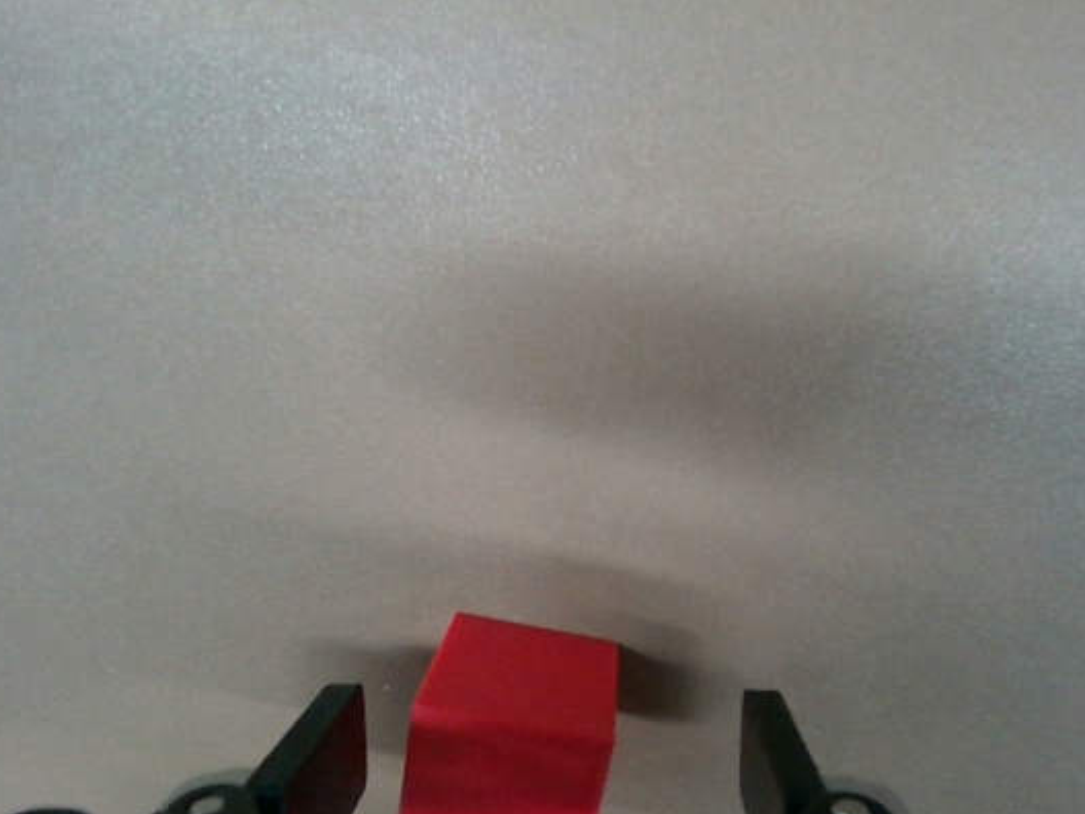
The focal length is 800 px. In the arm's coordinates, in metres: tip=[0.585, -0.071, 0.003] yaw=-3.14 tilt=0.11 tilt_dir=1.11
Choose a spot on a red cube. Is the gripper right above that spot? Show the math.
Red cube: at (504, 755)
Spot straight below the gripper: (552, 751)
Gap right in the picture: about -0.004 m
Gap up in the picture: about 0.017 m
Picture right, in the arm's axes = (cos(yaw), sin(yaw)) = (cos(-3.14), sin(-3.14)) = (-1.000, -0.002)
Picture up, in the arm's axes = (-sin(yaw), cos(yaw)) = (0.002, -1.000)
Move = gap right * picture right + gap up * picture up = -0.004 * (-1.000, -0.002) + 0.017 * (0.002, -1.000) = (0.004, -0.017) m
New position = tip + move = (0.585, -0.071) + (0.004, -0.017) = (0.589, -0.088) m
Distance to move = sqrt(0.004^2 + (-0.017)^2) = 0.017 m
Lined up (within 0.02 m)? 0.017 < 0.02, so yes
